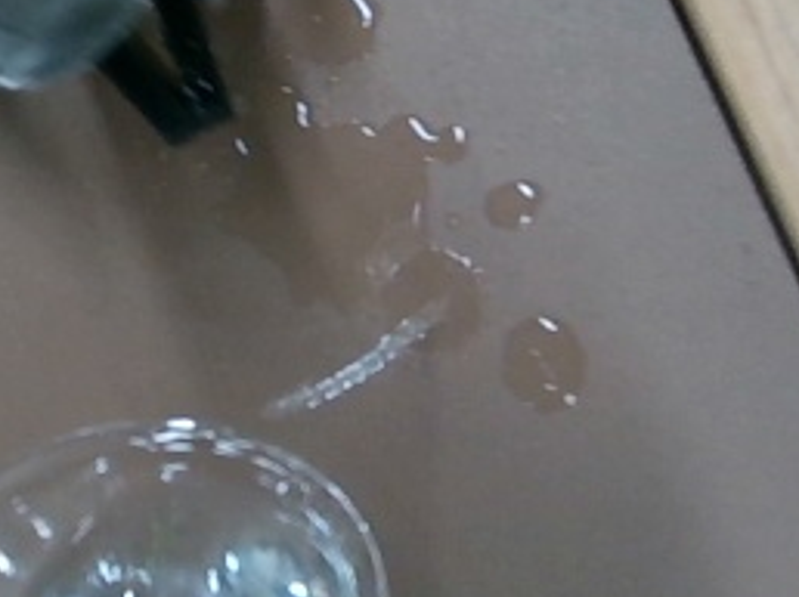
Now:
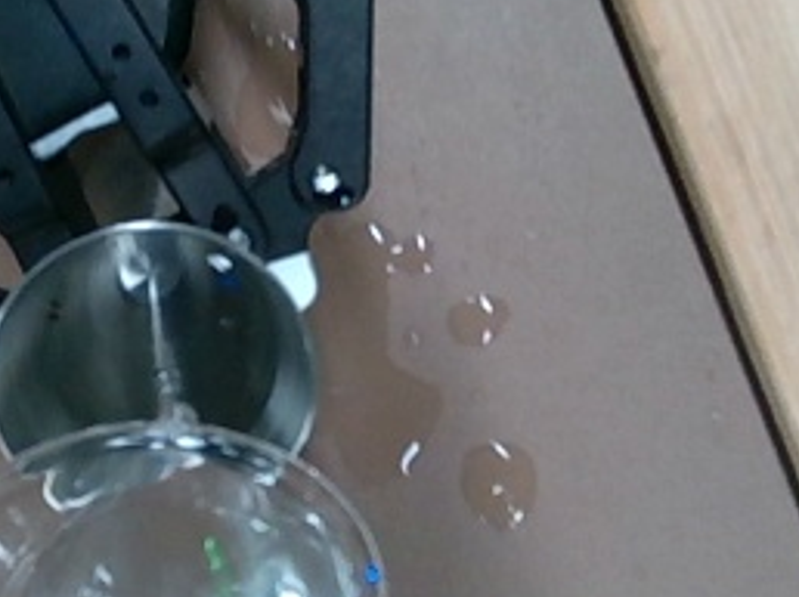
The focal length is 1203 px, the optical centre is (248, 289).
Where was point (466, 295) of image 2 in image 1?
[503, 180]
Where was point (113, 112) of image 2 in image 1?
moved
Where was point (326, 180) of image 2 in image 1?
moved
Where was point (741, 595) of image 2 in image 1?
[789, 467]
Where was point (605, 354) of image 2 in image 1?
[639, 230]
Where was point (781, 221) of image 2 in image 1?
out of view
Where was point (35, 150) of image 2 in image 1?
moved
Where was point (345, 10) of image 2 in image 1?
moved
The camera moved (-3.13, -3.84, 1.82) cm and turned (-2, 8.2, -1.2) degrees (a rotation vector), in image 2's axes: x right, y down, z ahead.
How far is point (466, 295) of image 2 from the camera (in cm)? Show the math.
Same point in image 1: (503, 180)
Lens distortion: small
Corrected for the turn = (503, 180) rotated by (2, -8.2, 1.2) degrees = (330, 144)
Parallax in y = 144 - 295 = -151 px
Pixels from centre = 144 - 289 = -145 px
Depth = (focal length * move down - pixels from centre * move ahead) / parallax = (1203 * (-3.84) - (-145) * 1.82) / (-151) = (-4619.52 - (-263.9)) / (-151) = -4355.62 / (-151) = 28.8 cm
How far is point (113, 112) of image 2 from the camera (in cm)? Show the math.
Same point in image 1: it moved, so can't triangulate
Depth by eye ~ 18.6 cm
